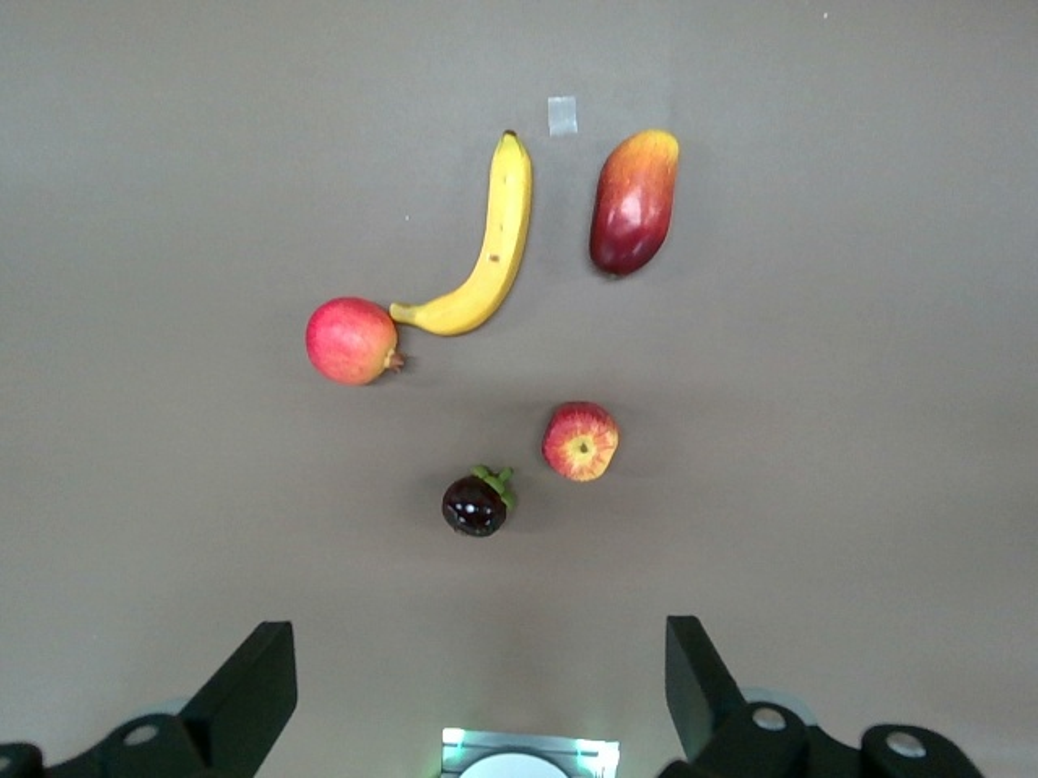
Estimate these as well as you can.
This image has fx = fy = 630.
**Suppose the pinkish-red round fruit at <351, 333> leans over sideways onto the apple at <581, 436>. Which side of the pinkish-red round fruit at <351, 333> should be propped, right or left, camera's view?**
right

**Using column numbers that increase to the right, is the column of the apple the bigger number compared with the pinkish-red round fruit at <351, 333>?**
yes

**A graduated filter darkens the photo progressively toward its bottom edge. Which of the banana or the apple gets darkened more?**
the apple

